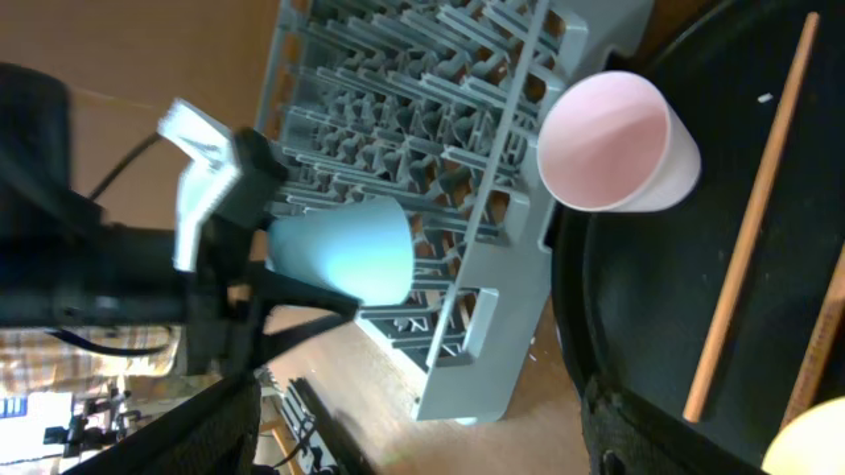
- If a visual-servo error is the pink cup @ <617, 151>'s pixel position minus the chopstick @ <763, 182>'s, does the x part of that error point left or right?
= left
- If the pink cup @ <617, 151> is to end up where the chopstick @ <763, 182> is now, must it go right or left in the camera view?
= right
